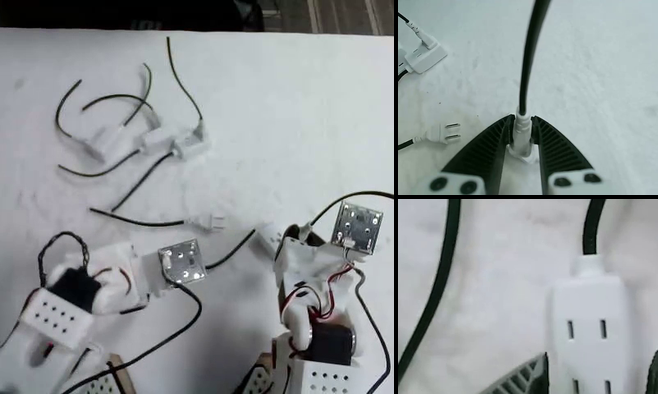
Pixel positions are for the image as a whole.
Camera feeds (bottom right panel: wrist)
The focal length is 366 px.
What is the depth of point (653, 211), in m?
0.13
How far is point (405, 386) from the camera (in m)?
0.19
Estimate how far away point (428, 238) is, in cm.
16.5
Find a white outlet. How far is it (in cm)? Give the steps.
Position in the image: (591, 340)
Edges: (550, 333), (631, 333)
Size in pixels = 631 - 550 = 81 px
Actual size ≈ 3.4 cm
Depth = focal length * actual size / size in pixels = 366 * 3.4 / 81 = 15.4 cm
